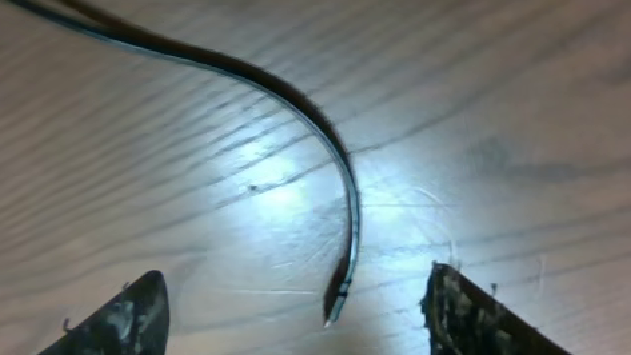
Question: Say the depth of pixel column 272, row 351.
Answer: 22.9 cm.

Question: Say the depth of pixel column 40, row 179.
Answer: 17.0 cm.

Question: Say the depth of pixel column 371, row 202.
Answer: 18.1 cm.

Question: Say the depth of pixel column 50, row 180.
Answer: 17.0 cm.

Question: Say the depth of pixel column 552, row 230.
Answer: 19.2 cm.

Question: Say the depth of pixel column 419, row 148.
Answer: 16.9 cm.

